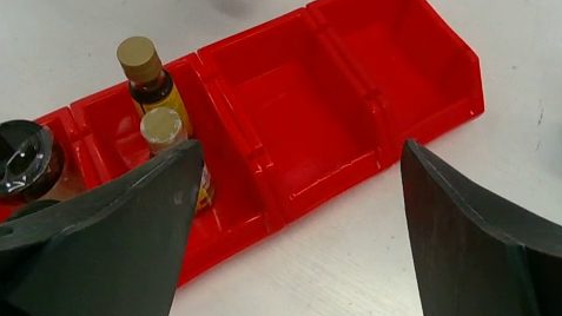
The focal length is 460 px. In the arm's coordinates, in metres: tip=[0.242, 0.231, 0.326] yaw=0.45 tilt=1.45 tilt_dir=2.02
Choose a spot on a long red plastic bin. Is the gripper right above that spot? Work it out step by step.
Long red plastic bin: pixel (304, 103)
Spot straight below the gripper: (292, 303)
Gap right in the picture ≈ 0.005 m
Gap up in the picture ≈ 0.203 m
Picture right, in the arm's axes = (cos(yaw), sin(yaw)) = (cos(0.45), sin(0.45)) = (0.900, 0.435)
Picture up, in the arm's axes = (-sin(yaw), cos(yaw)) = (-0.435, 0.900)
Move = gap right · picture right + gap up · picture up = 0.005 · (0.900, 0.435) + 0.203 · (-0.435, 0.900) = (-0.084, 0.185) m
New position = tip + move = (0.242, 0.231) + (-0.084, 0.185) = (0.158, 0.416) m
Length of the move = √((-0.084)² + 0.185²) = 0.203 m
Lined up (within 0.02 m)? 0.203 ≥ 0.02, so no
